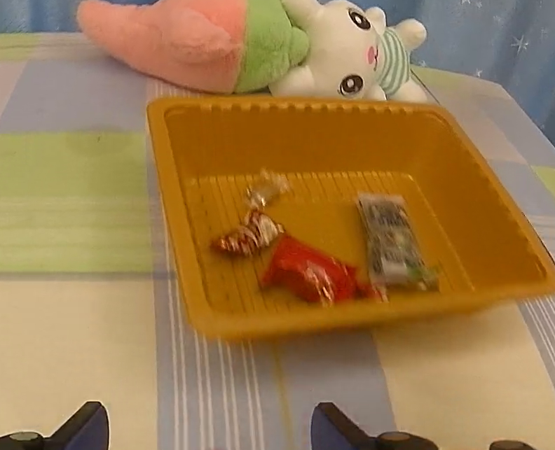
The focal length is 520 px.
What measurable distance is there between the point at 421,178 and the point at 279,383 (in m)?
0.259

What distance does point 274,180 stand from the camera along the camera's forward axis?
0.437m

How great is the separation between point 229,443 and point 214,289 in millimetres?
112

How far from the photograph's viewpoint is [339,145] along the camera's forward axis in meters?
0.458

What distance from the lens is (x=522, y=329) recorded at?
0.391 m

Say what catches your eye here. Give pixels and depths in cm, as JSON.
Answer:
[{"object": "white bunny plush", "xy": [354, 46], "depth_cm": 53.1}, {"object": "checked tablecloth", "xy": [41, 290], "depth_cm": 32.9}, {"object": "orange tray", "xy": [490, 178], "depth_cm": 41.2}, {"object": "white-green bar", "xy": [392, 242], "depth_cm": 39.2}, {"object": "red packet", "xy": [311, 269], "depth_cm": 34.9}, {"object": "carrot plush", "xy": [182, 28], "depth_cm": 45.2}]

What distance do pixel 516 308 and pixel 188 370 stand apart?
27.7 cm

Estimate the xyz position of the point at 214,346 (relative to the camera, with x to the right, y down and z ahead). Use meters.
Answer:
(-0.040, 0.077, 0.326)

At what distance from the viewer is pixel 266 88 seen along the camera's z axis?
1.865 ft

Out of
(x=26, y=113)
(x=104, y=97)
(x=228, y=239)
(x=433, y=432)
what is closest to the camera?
(x=433, y=432)

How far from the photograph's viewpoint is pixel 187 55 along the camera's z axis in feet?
1.525

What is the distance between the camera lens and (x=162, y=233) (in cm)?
39.0

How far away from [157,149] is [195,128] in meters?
0.064

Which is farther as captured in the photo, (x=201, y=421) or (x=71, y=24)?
(x=71, y=24)

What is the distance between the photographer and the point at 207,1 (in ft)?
1.577

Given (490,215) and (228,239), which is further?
(490,215)

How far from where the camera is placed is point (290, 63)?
52.9cm

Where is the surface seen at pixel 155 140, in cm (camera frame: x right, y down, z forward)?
(-8.4, -6.0, 35.5)
